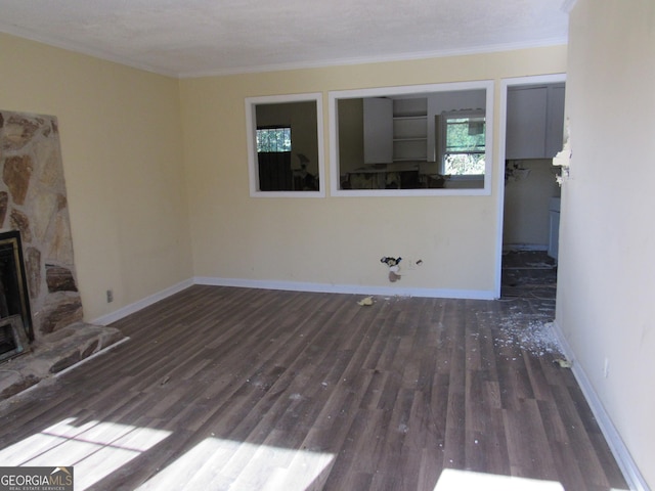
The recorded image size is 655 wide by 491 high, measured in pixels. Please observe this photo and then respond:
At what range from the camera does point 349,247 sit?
523 cm

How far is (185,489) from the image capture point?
212 cm

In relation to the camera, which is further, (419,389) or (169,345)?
(169,345)

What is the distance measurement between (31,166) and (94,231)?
0.82 metres

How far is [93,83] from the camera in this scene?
4.22 meters

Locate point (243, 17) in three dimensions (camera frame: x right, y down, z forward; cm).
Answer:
(-62, -166, 340)

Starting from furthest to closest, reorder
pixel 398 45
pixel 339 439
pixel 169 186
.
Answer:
pixel 169 186, pixel 398 45, pixel 339 439

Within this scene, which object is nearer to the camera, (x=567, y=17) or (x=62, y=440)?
(x=62, y=440)

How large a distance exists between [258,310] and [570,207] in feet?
9.70

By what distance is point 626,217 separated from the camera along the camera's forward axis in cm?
222

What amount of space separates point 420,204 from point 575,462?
310 centimetres

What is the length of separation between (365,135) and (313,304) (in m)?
3.21

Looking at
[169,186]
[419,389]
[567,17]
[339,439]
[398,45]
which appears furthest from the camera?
[169,186]

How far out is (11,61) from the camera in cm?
346

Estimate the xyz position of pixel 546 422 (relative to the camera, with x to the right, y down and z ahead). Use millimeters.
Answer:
(1190, 967, 2543)

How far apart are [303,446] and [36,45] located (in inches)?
142

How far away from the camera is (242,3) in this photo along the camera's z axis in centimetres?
308

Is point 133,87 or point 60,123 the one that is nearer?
point 60,123

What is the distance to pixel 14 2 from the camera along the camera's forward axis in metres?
2.97

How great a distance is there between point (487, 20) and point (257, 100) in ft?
8.53

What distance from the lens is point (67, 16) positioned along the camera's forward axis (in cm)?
327

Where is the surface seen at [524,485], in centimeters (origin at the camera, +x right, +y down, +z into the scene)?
(87, 106, 207)

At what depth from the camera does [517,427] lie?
2516 millimetres
